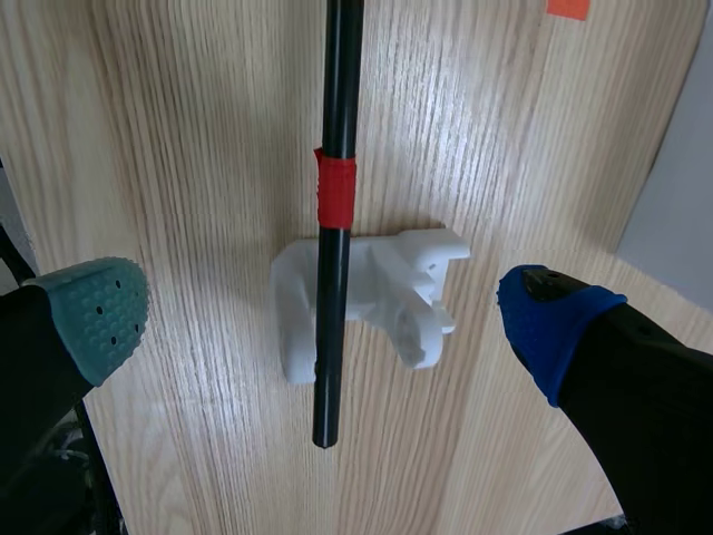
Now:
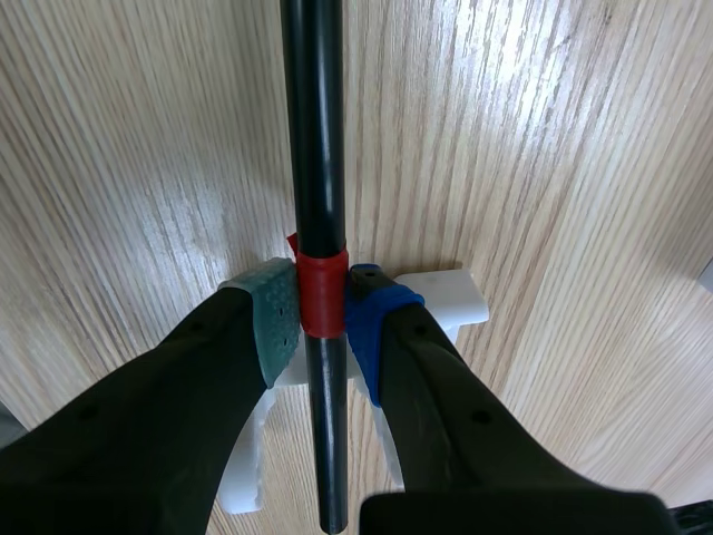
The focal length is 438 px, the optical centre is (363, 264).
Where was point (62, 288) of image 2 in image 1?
[145, 228]
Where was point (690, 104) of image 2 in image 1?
[589, 112]
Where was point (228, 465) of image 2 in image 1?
[291, 340]
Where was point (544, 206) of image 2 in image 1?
[501, 182]
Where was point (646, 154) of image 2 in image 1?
[566, 146]
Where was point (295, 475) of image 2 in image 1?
[298, 451]
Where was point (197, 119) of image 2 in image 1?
[274, 97]
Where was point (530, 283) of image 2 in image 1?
[495, 249]
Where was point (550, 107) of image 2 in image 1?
[502, 107]
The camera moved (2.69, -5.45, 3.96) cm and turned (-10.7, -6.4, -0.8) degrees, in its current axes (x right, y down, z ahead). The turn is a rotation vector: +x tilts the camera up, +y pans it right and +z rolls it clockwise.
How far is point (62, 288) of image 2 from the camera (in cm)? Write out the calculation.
Same point in image 1: (145, 228)
Lens distortion: small
With the camera's turn undone = (145, 228) rotated by (10.7, 6.4, 0.8) degrees = (198, 144)
Shift in y = 144 - 288 = -144 px
Pixels from centre = 144 - 264 = -120 px
Depth = (focal length * move down - pixels from centre * move ahead) / shift = (438 * (-5.45) - (-120) * 3.96) / (-144) = (-2387.1 - (-475.2)) / (-144) = -1911.9 / (-144) = 13.3 cm
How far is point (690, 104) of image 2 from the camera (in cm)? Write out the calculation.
Same point in image 1: (589, 112)
Lens distortion: small
With the camera's turn undone = (589, 112) rotated by (10.7, 6.4, 0.8) degrees = (684, 1)
Shift in y = 1 - 104 = -103 px
Pixels from centre = 1 - 264 = -263 px
Depth = (focal length * move down - pixels from centre * move ahead) / shift = (438 * (-5.45) - (-263) * 3.96) / (-103) = (-2387.1 - (-1041.48)) / (-103) = -1345.62 / (-103) = 13.1 cm
